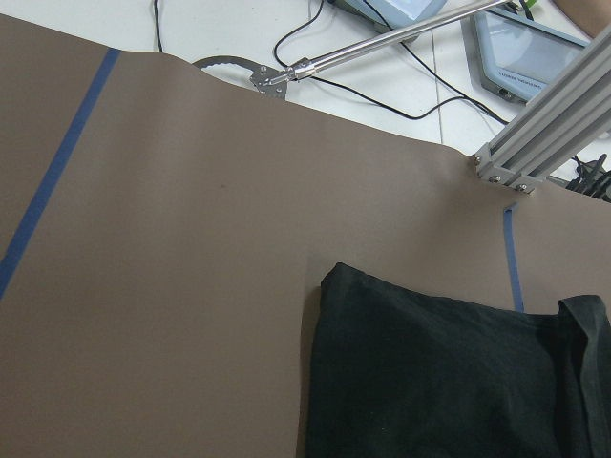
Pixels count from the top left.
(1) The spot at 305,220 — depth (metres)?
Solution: 0.372 m
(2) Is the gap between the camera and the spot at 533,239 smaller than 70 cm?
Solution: yes
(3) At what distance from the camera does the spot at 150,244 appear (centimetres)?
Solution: 32.0 cm
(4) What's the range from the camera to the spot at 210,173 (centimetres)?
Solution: 36.5 cm
